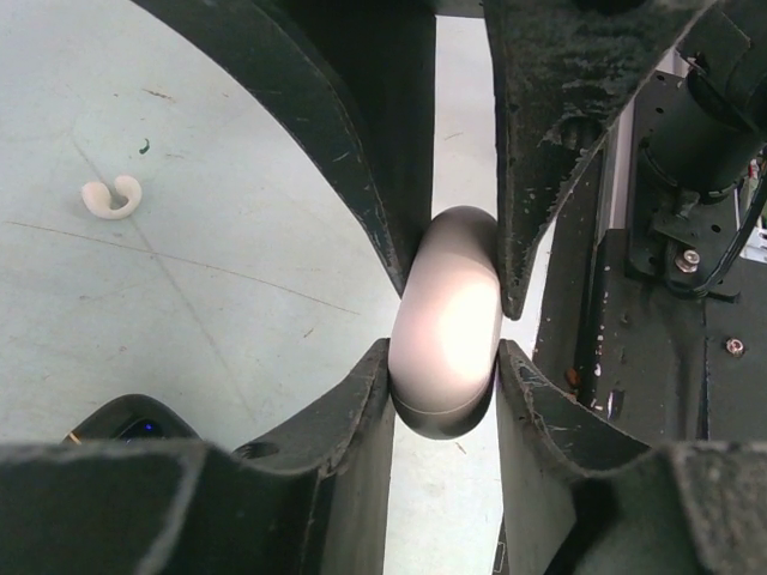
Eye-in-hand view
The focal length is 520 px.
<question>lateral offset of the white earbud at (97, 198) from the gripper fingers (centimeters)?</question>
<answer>18.8 cm left.</answer>
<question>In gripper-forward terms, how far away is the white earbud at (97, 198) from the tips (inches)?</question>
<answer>Approximately 5.0 in.</answer>
